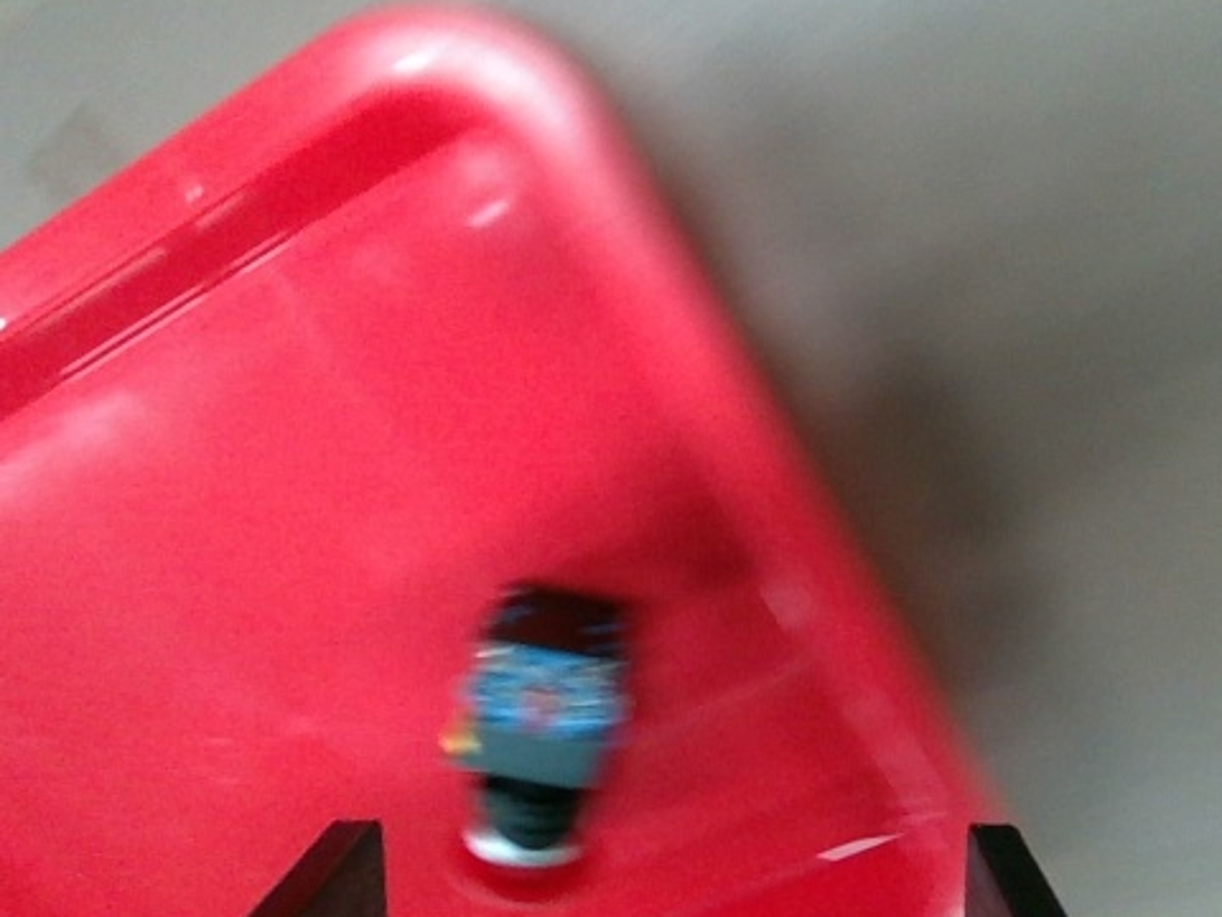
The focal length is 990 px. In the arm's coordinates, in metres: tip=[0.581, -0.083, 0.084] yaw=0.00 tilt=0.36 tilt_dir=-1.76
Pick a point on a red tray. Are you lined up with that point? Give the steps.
Red tray: pixel (385, 352)
Where the gripper would land: (723, 566)
Gap right in the picture ~ -0.078 m
Gap up in the picture ~ 0.055 m
Picture right, in the arm's axes = (cos(yaw), sin(yaw)) = (cos(0.00), sin(0.00)) = (1.000, 0.000)
Picture up, in the arm's axes = (-sin(yaw), cos(yaw)) = (0.000, 1.000)
Move = gap right * picture right + gap up * picture up = -0.078 * (1.000, 0.000) + 0.055 * (0.000, 1.000) = (-0.078, 0.055) m
Target = tip + move = (0.581, -0.083) + (-0.078, 0.055) = (0.503, -0.028) m
Distance to move = sqrt((-0.078)**2 + 0.055**2) = 0.095 m
Lined up (within 0.02 m)? 0.095 >= 0.02, so no
